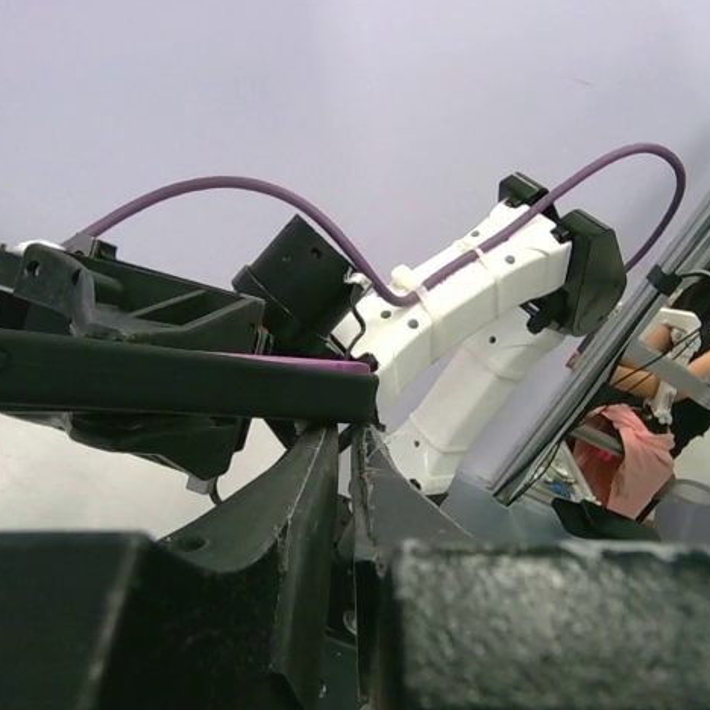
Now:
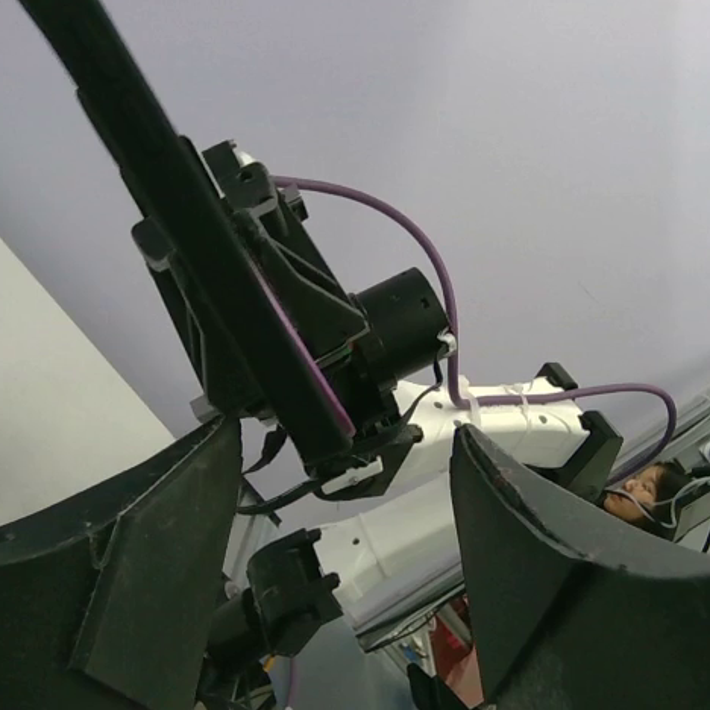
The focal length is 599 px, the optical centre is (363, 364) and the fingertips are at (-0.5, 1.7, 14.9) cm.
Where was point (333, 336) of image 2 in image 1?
[246, 334]
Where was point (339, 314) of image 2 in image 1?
[236, 318]
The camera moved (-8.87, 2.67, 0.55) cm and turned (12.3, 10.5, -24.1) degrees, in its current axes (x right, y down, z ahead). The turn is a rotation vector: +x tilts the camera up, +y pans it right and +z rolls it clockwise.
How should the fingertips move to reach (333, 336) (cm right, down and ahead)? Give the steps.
Match in image 1: (246, 334)
Lens distortion: small
Corrected for the turn = (246, 334) rotated by (-12.3, -10.5, 24.1) degrees = (125, 390)
Parallax in x = 125 - 333 = -208 px
Pixels from centre = 125 - 363 = -238 px
Depth = (focal length * move right - pixels from centre * move ahead) / parallax = (599 * (-8.87) - (-238) * 0.55) / (-208) = (-5313.13 - (-130.9)) / (-208) = -5182.23 / (-208) = 24.9 cm
Right of the camera = (x - centre x) * depth / focal length = (333 - 363) * 24.9 / 599 = -1.2 cm
Down from the camera = (y - centre y) * depth / focal length = (336 - 364) * 24.9 / 599 = -1.2 cm
Offset = (right, down, depth) - fingertips = (-1.2, -1.2, 24.9) - (-0.5, 1.7, 14.9) = (-0.7, -2.9, 10.0) cm
Would closing now pinch that exact spot? no
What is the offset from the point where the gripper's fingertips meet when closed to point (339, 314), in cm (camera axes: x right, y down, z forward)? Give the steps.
Match in image 1: (236, 318)
Lens distortion: small
Corrected for the turn = (236, 318) rotated by (-12.3, -10.5, 24.1) degrees = (124, 370)
Parallax in x = 124 - 339 = -215 px
Pixels from centre = 124 - 363 = -239 px
Depth = (focal length * move right - pixels from centre * move ahead) / parallax = (599 * (-8.87) - (-239) * 0.55) / (-215) = (-5313.13 - (-131.45)) / (-215) = -5181.68 / (-215) = 24.1 cm
Right of the camera = (x - centre x) * depth / focal length = (339 - 363) * 24.1 / 599 = -1.0 cm
Down from the camera = (y - centre y) * depth / focal length = (314 - 364) * 24.1 / 599 = -2.0 cm
Offset = (right, down, depth) - fingertips = (-1.0, -2.0, 24.1) - (-0.5, 1.7, 14.9) = (-0.5, -3.7, 9.2) cm
Would closing now pinch that exact spot? no
